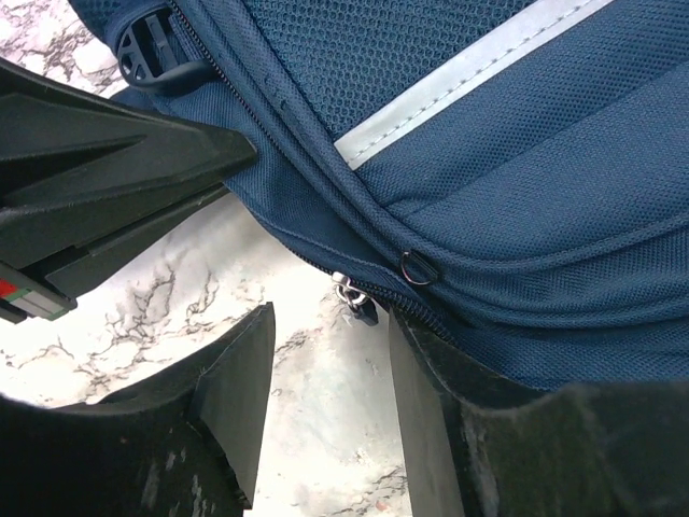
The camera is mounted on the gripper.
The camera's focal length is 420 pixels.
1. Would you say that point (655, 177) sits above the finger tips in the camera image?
yes
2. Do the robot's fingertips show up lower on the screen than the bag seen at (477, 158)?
yes
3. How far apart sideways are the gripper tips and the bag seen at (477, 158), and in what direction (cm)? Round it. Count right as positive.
4
